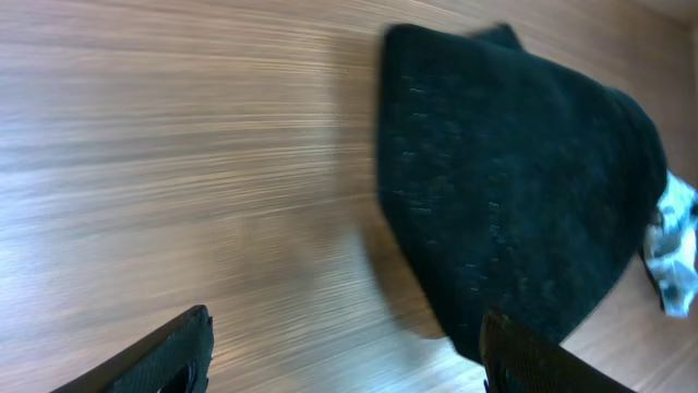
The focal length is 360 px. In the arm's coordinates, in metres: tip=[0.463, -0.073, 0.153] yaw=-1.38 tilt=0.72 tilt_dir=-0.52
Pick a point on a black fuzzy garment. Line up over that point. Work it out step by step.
Black fuzzy garment: pixel (521, 159)
Where the gripper would land: (226, 261)
Offset right in the picture ≈ 0.249 m
Offset up in the picture ≈ 0.084 m
Picture right, in the arm's axes = (cos(yaw), sin(yaw)) = (cos(-1.38), sin(-1.38)) = (0.190, -0.982)
Picture up, in the arm's axes = (-sin(yaw), cos(yaw)) = (0.982, 0.190)
Move = offset right × picture right + offset up × picture up = 0.249 × (0.190, -0.982) + 0.084 × (0.982, 0.190) = (0.130, -0.229) m
Goal = tip + move = (0.463, -0.073) + (0.130, -0.229) = (0.593, -0.302) m
Distance to move = √(0.130² + (-0.229)²) = 0.263 m
Lined up to begin with (within 0.02 m)? 0.263 ≥ 0.02, so no
